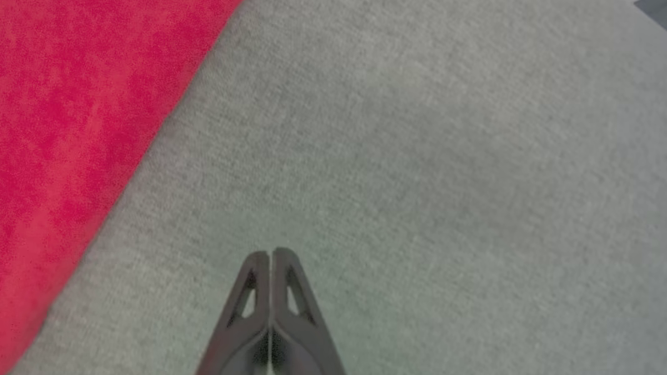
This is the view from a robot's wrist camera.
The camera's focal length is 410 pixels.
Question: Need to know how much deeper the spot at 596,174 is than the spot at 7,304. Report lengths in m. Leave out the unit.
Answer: 0.083

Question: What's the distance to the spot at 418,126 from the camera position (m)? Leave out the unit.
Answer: 0.188

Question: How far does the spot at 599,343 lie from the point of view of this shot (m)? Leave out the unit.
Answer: 0.216

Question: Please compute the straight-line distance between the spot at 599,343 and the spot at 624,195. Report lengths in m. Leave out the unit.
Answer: 0.072

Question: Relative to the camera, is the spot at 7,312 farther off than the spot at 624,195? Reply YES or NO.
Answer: NO.

